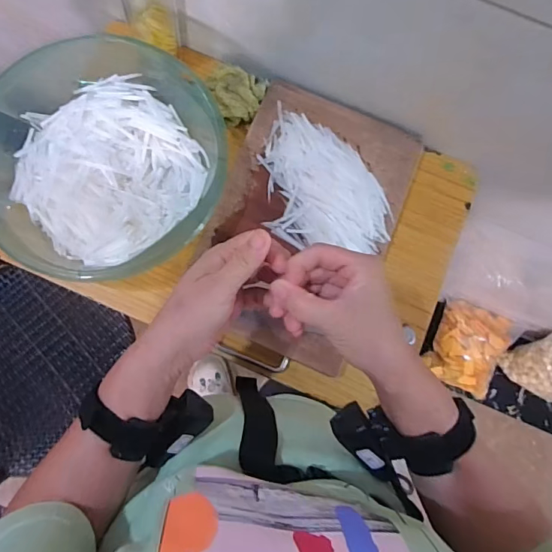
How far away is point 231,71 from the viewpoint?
60.1 cm

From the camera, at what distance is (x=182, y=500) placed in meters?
0.281

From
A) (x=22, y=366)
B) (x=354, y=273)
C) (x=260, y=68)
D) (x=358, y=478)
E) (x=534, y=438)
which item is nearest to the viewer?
(x=354, y=273)

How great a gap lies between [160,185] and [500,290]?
1068 millimetres

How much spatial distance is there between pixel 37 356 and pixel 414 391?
32.14 inches

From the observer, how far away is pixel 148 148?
1.929ft

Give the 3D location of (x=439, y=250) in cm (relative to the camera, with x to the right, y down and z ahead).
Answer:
(23.4, -3.8, 66.9)

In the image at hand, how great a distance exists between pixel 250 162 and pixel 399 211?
0.219 m

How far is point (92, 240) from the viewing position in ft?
1.785

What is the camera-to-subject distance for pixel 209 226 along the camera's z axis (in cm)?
59.2

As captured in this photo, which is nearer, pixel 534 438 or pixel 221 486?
pixel 221 486

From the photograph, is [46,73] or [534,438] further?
[534,438]

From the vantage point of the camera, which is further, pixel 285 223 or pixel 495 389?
pixel 495 389

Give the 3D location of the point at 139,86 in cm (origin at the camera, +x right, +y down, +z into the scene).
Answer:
(-18.8, -26.0, 58.3)

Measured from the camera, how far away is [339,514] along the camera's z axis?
29.2 cm

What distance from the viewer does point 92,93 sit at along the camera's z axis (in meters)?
0.564

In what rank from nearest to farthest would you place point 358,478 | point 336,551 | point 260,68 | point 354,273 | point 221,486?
point 336,551, point 221,486, point 354,273, point 358,478, point 260,68

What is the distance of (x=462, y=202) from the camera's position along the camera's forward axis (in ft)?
2.233

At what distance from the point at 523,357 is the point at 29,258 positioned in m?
1.331

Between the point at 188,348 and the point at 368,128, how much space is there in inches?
17.84

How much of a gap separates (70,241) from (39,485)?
1.044 feet

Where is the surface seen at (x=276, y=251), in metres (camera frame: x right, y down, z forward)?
(-0.001, -0.020, 0.355)

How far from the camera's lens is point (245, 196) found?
1.994 ft
